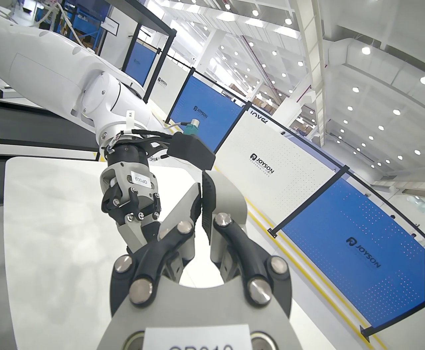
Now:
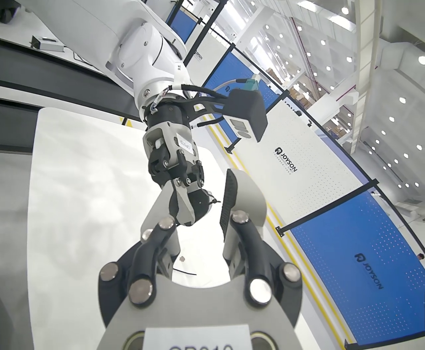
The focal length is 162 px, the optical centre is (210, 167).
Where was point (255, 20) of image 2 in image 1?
[210, 43]
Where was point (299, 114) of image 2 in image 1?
[265, 120]
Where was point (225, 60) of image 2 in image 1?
[188, 83]
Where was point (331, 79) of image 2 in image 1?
[288, 83]
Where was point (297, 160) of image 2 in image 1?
[272, 162]
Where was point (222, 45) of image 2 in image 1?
[183, 70]
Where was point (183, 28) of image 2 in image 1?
[144, 59]
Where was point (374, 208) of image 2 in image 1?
[350, 192]
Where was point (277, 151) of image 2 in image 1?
[252, 157]
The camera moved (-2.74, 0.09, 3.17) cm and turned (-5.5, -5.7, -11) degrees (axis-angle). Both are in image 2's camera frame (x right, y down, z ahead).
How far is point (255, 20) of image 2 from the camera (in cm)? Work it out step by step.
Same point in image 1: (210, 43)
Lens distortion: too large to triangulate
Estimated depth ≈ 365.7 cm
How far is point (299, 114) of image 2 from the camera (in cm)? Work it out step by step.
Same point in image 1: (265, 120)
Lens distortion: small
Without the rotation = (265, 120) rotated by (5.5, 5.7, 11) degrees = (296, 114)
Disparity in x = 296 − 299 = -3 px, too small to triangulate
Estimated depth ≈ 156.7 cm
